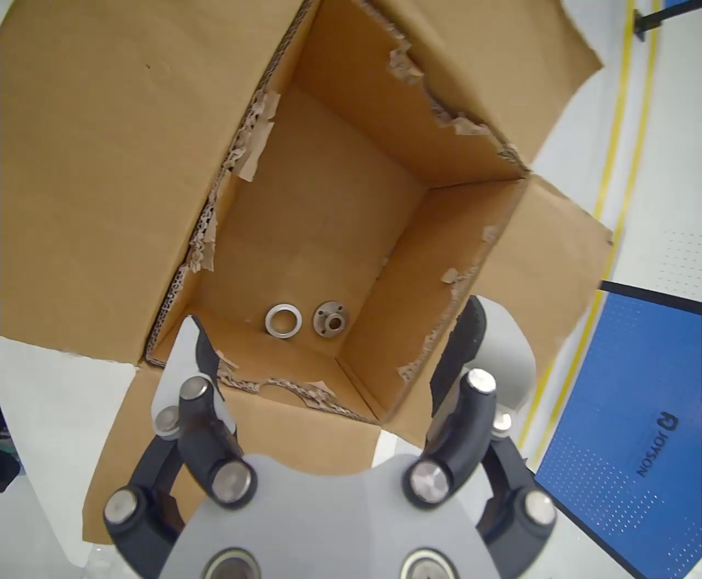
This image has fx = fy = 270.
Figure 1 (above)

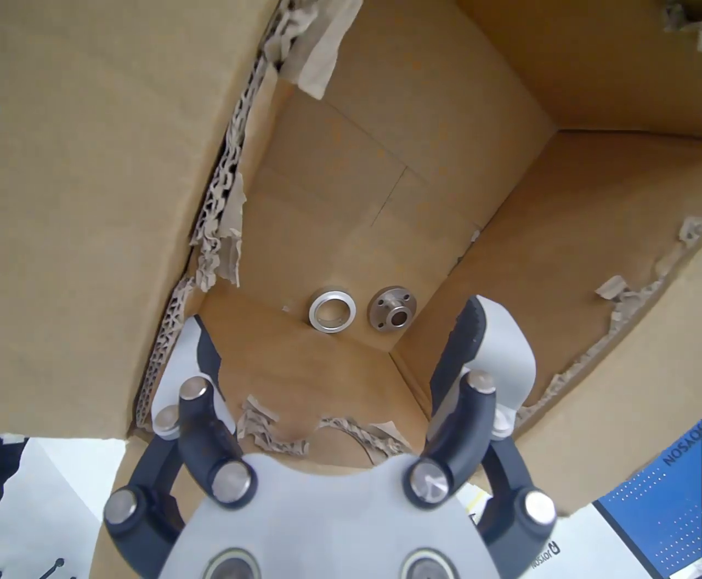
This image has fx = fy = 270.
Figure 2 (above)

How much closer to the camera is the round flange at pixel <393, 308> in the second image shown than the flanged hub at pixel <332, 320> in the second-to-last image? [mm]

100 mm

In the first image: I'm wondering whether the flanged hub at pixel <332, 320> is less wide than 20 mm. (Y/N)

N

